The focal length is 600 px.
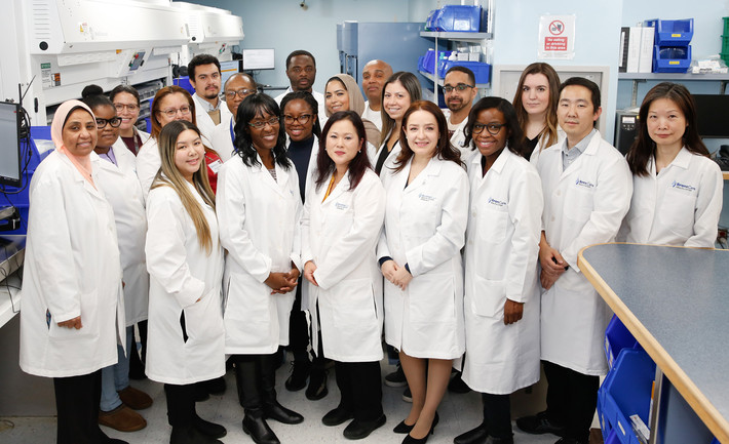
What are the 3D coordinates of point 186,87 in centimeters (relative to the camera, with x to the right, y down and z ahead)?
(-167, -126, 563)

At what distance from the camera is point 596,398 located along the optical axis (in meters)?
2.30

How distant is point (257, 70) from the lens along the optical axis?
923 cm

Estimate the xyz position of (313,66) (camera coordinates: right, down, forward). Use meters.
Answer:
(-0.30, -0.91, 3.51)

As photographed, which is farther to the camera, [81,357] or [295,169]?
[295,169]

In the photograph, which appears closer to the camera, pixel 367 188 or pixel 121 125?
pixel 367 188

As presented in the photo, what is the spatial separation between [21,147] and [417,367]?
5.77 ft

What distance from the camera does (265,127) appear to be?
2.32 meters

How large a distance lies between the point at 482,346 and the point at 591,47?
219 cm

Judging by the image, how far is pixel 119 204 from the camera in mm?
2344

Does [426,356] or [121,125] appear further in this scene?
[121,125]

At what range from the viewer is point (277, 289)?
235 cm

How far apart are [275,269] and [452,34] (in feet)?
7.62

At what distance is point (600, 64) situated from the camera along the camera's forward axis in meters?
3.57

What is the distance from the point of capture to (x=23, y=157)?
242 centimetres

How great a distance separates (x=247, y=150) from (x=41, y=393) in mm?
1402

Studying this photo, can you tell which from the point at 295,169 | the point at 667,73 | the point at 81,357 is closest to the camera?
the point at 81,357

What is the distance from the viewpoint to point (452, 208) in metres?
2.18

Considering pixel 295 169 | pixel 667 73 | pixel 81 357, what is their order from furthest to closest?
1. pixel 667 73
2. pixel 295 169
3. pixel 81 357

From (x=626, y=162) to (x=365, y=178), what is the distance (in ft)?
3.17

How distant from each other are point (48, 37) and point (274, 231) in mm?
1643

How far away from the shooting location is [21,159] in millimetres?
2201

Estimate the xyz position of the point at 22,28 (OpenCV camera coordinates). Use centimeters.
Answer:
(-164, -93, 288)
